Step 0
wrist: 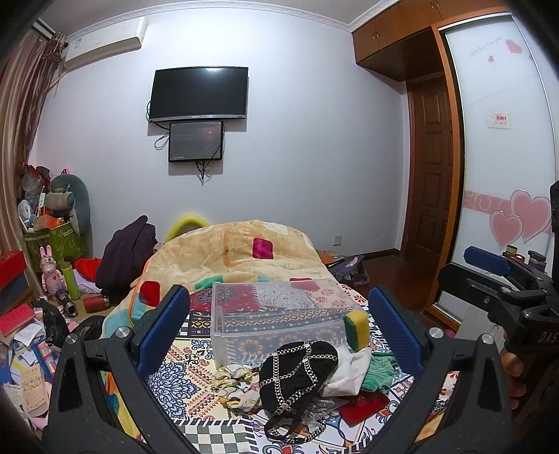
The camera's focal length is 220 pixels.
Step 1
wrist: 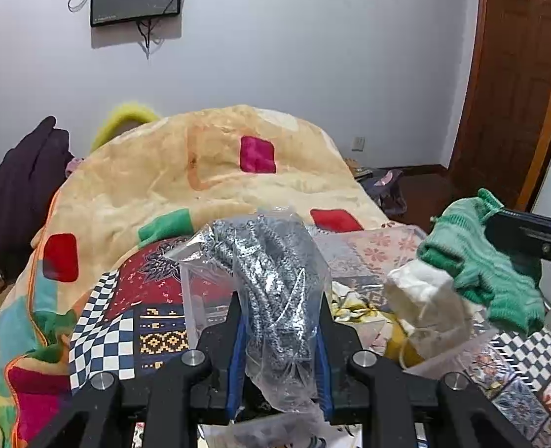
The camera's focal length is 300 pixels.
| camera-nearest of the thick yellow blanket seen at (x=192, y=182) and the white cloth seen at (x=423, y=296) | the white cloth |
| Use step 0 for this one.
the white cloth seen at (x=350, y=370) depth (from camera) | 21.2 cm |
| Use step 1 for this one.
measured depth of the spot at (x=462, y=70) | 170.3 cm |
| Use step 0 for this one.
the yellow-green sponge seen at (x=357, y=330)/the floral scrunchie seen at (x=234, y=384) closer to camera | the floral scrunchie |
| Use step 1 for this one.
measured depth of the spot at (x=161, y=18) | 104.1 cm |
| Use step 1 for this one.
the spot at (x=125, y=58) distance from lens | 109.1 cm |
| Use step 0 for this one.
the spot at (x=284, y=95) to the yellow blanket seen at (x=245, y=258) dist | 139.8 cm |
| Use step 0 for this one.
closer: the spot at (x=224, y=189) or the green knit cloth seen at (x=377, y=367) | the green knit cloth seen at (x=377, y=367) |
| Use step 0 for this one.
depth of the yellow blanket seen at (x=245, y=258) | 80.2 cm |
